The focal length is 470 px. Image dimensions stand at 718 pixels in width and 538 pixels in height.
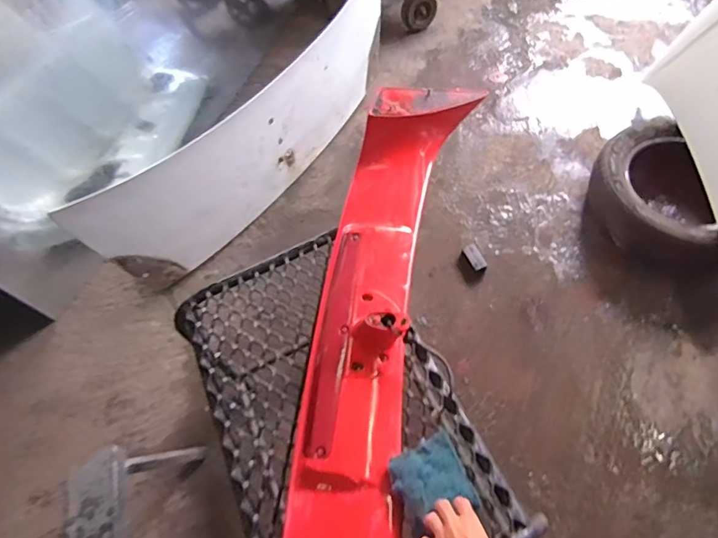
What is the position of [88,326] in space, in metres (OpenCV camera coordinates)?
(-0.887, 0.180, 1.723)

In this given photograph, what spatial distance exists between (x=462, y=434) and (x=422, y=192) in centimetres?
52.5

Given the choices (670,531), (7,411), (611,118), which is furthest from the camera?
(611,118)

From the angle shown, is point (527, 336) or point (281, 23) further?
point (281, 23)

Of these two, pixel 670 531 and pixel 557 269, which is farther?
pixel 557 269

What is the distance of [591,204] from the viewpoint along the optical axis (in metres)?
1.59

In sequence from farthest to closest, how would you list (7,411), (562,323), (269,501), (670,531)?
(7,411)
(562,323)
(670,531)
(269,501)

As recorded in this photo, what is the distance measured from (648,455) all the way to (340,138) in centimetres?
155.1

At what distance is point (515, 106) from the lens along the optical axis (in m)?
2.01

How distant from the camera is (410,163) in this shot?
1.11 meters

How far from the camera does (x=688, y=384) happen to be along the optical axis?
1331 mm

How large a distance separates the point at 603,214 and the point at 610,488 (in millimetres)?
849

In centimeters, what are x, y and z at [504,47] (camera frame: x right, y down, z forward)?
(73.5, -111.4, 221.0)

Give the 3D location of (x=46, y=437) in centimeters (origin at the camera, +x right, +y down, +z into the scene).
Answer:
(-88.6, 47.6, 153.5)

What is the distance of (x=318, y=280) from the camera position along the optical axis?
3.321 feet

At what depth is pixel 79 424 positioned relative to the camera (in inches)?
62.06

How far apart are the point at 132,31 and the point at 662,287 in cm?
262.3

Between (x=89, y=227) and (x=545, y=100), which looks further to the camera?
(x=545, y=100)

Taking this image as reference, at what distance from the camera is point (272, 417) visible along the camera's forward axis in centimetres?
88.2

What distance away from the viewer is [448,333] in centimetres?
146.3

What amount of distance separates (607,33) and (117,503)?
107.02 inches

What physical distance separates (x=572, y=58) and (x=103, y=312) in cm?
227.5

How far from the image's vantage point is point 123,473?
1217mm
